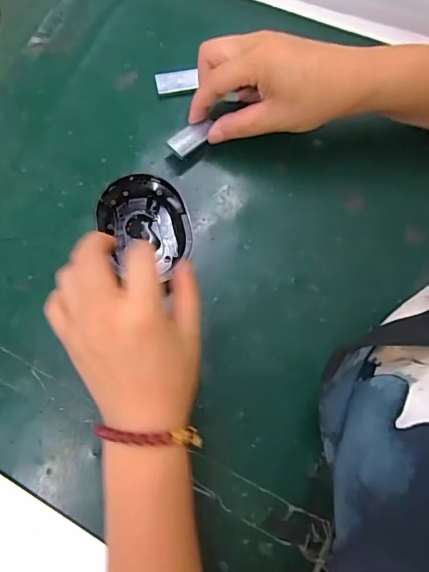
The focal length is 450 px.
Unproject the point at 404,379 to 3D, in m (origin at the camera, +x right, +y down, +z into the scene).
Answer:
(0.094, 0.050, 0.247)

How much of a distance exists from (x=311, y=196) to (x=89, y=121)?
204 mm

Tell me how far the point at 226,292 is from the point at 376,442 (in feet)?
0.548

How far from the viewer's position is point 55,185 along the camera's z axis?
14.66 inches

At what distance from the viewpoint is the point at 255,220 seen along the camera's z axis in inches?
15.29

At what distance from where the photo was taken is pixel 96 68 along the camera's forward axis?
1.340 feet

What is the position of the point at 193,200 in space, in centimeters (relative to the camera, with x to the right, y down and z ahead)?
(-2.4, -6.9, 38.2)

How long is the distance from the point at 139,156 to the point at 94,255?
155 mm

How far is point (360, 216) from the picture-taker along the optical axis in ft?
1.306

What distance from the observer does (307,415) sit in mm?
351

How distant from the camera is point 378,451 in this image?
0.231 metres

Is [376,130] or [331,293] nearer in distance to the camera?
[331,293]

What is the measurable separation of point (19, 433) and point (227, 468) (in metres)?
0.160

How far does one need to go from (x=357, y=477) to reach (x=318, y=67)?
27.2cm

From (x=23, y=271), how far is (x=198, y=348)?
166 mm

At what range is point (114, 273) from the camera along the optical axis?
10.57 inches

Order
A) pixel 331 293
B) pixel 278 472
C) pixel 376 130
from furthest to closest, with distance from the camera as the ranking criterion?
1. pixel 376 130
2. pixel 331 293
3. pixel 278 472

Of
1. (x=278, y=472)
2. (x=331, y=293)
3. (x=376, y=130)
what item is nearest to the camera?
(x=278, y=472)

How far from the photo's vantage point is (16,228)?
1.169ft

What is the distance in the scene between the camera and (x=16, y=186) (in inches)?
14.45

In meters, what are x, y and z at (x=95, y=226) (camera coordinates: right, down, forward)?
(-0.099, -0.045, 0.348)

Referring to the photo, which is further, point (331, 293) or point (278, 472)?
point (331, 293)
